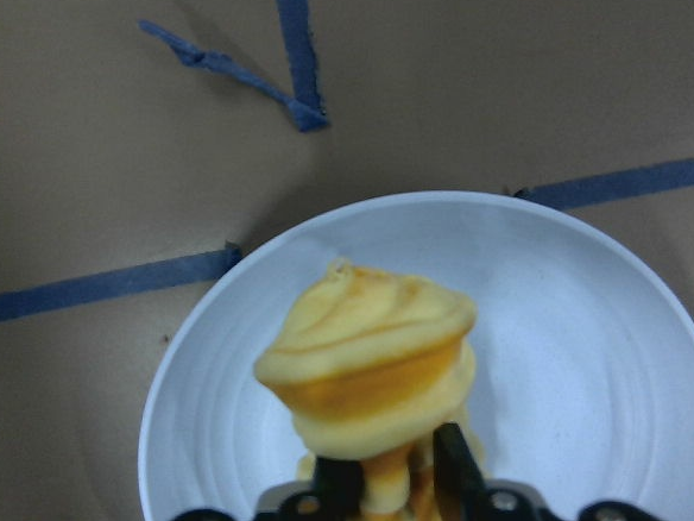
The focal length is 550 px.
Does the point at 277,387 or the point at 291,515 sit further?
the point at 277,387

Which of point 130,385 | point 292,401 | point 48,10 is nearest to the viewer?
point 292,401

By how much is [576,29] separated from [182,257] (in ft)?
0.503

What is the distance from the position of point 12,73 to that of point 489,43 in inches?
6.15

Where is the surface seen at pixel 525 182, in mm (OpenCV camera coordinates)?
(62, -27, 191)

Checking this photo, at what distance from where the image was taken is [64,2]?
6.90 inches

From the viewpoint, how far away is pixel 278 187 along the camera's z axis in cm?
19.0

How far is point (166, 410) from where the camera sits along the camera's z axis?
0.601 ft

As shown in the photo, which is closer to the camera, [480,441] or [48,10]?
[48,10]

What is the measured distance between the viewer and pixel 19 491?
21.9cm

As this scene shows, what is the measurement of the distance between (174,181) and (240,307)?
5.0cm

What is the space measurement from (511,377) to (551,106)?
0.098 metres

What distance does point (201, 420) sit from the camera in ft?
0.637

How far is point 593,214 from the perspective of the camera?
19.4cm

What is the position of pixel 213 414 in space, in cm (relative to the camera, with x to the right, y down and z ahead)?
(-4.7, 5.4, 19.6)

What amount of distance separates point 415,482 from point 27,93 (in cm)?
17.1

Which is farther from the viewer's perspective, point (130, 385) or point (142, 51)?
point (130, 385)

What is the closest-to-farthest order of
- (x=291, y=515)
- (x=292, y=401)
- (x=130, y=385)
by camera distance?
(x=291, y=515) < (x=292, y=401) < (x=130, y=385)

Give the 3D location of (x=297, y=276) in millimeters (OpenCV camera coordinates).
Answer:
(-16, 5, 182)

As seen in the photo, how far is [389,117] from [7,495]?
0.209 metres

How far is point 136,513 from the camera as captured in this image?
0.223m

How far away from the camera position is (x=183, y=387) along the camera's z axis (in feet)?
0.601

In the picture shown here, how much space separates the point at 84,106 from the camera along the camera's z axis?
18.3 cm
